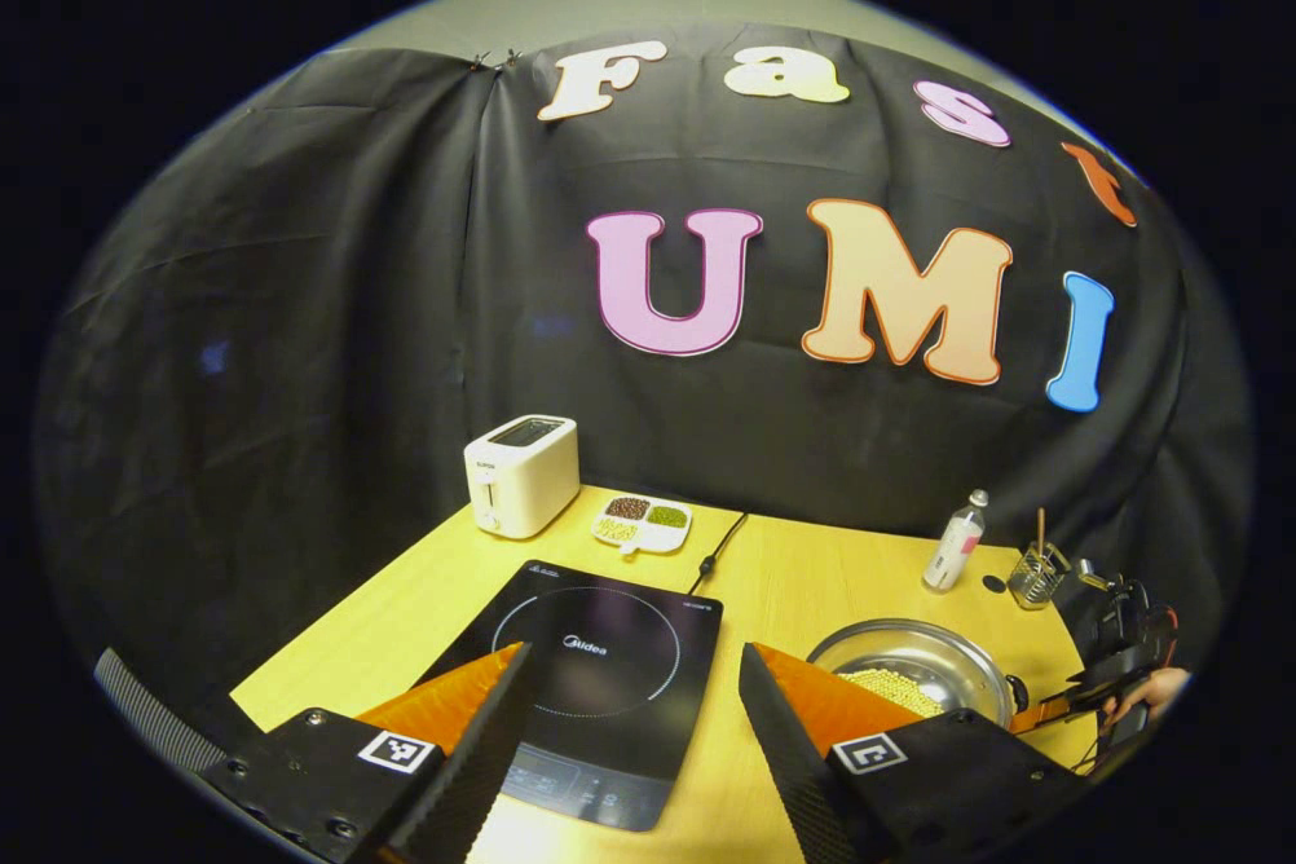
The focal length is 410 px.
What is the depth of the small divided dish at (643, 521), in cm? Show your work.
Actual span ≈ 15.3 cm
Edge pixels: (597, 518), (686, 534)
Span in the image = sqrt((686 - 597)^2 + (534 - 518)^2) = 90 px
Depth = focal length * actual span / span in the image = 410 * 15.3 / 90 = 69.7 cm
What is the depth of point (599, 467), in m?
0.805
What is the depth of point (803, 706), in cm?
9.5
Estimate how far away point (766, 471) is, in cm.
69.1
